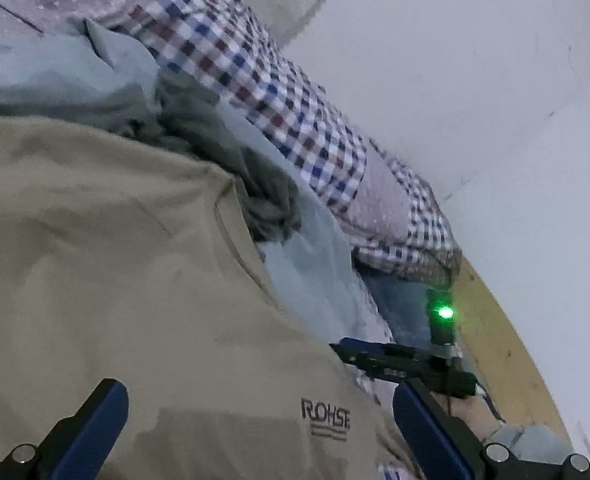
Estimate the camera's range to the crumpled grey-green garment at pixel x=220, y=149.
37.8 centimetres.

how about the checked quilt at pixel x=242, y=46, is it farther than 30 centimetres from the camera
Yes.

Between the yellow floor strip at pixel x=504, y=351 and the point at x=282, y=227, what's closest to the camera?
The point at x=282, y=227.

